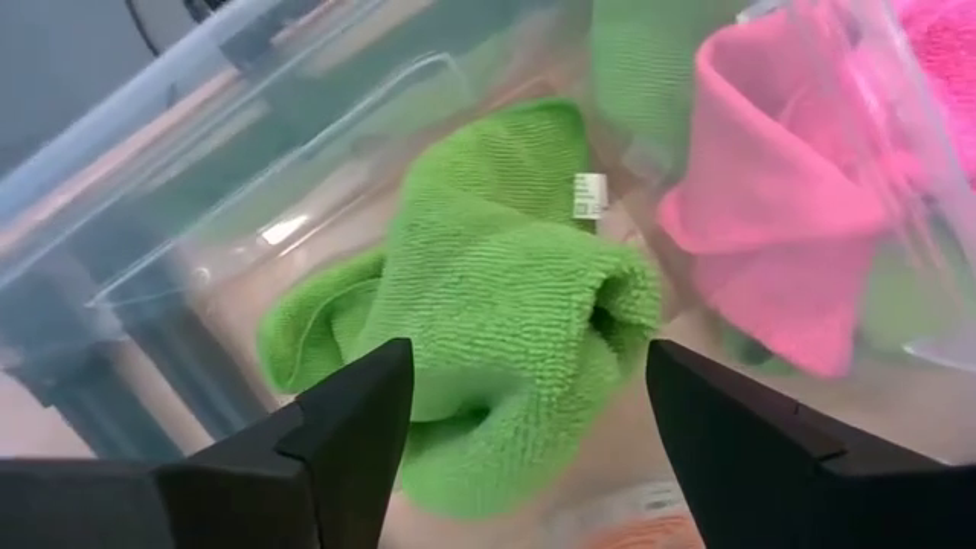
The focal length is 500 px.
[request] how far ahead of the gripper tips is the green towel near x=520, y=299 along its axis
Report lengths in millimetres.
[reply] 37 millimetres forward.
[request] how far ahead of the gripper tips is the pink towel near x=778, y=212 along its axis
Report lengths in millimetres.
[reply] 84 millimetres forward.
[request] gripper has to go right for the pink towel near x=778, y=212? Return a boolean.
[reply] True
